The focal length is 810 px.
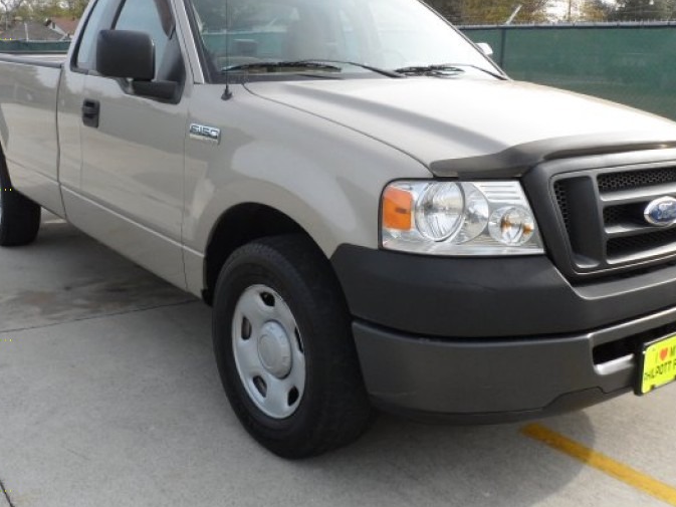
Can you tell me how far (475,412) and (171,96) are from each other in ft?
6.43

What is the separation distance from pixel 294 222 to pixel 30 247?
155 inches

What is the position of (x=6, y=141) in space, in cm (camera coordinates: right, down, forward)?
(-241, -82, 581)

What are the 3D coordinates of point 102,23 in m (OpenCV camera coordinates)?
(-1.36, -1.33, 4.62)

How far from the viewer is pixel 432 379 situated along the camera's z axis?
2603mm

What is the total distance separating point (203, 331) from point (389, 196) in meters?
2.31

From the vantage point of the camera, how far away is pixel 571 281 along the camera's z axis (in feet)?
8.66

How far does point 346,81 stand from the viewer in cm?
356

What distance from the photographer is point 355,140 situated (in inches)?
110

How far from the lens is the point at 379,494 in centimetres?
303

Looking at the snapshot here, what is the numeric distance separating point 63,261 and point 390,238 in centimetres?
398

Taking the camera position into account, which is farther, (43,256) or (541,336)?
(43,256)

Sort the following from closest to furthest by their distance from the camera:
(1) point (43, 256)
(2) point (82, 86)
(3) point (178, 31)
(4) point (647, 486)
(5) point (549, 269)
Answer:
(5) point (549, 269) < (4) point (647, 486) < (3) point (178, 31) < (2) point (82, 86) < (1) point (43, 256)

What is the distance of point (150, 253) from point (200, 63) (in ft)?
3.32

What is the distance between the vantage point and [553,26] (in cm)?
1111

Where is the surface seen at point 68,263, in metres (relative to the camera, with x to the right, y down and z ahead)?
(-1.96, 0.07, 5.88)

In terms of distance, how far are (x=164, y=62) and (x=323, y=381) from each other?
6.01ft

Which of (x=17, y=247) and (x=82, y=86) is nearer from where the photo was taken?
(x=82, y=86)

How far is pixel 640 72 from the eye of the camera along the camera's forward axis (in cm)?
999

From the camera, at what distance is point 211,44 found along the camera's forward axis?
12.1 ft

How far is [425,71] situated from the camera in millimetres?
3898

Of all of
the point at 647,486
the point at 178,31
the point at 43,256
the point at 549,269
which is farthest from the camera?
the point at 43,256
